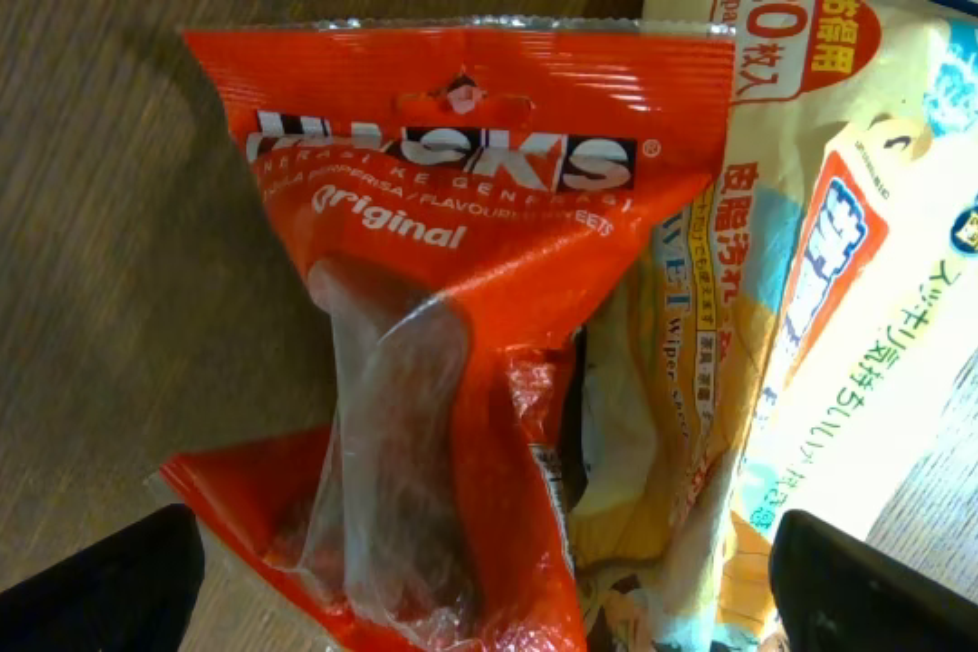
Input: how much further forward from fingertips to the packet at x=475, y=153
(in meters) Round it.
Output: About 0.06 meters.
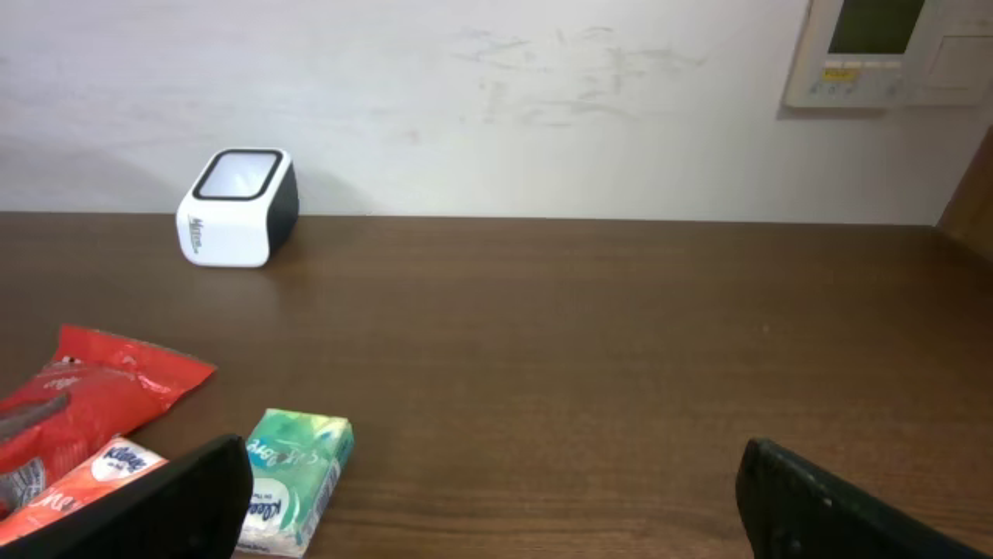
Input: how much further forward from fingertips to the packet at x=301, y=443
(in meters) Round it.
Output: About 0.14 meters.
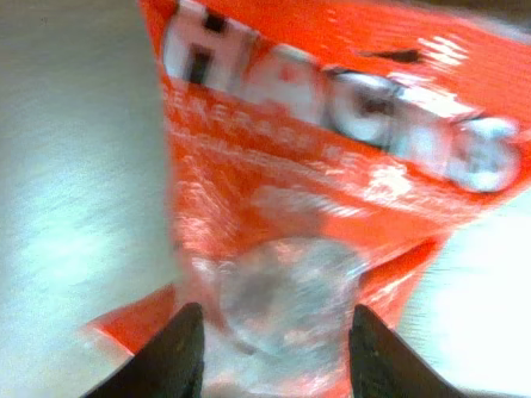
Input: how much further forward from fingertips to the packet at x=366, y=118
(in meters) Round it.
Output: About 0.03 meters.
